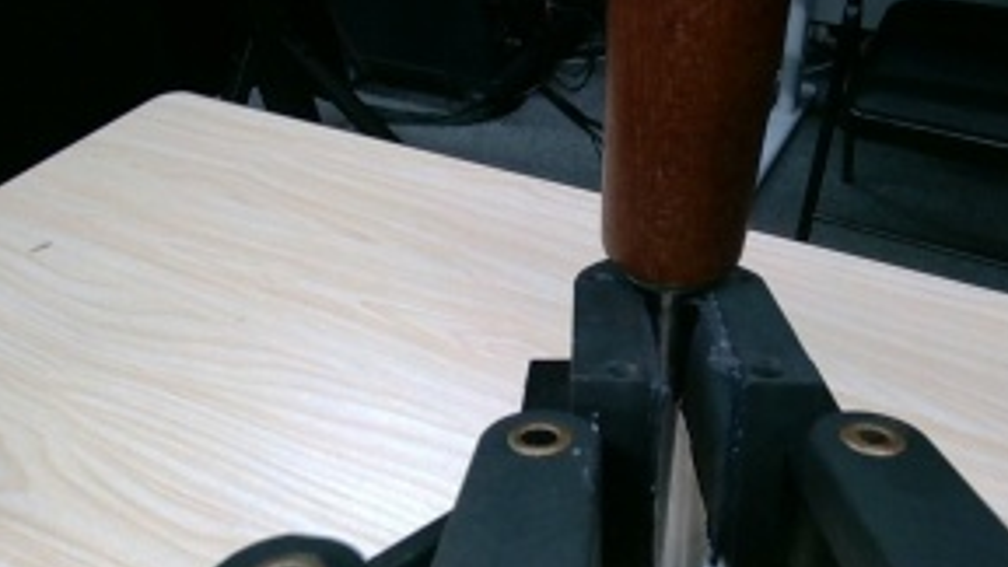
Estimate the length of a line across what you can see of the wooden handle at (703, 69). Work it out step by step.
Actual size ≈ 1.8 cm
Endpoints: (612, 66), (776, 73)
Size in pixels = √((776 − 612)² + (73 − 66)²) = 164 px
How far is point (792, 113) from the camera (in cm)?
162.1
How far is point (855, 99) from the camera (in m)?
1.03
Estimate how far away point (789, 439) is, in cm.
7.9
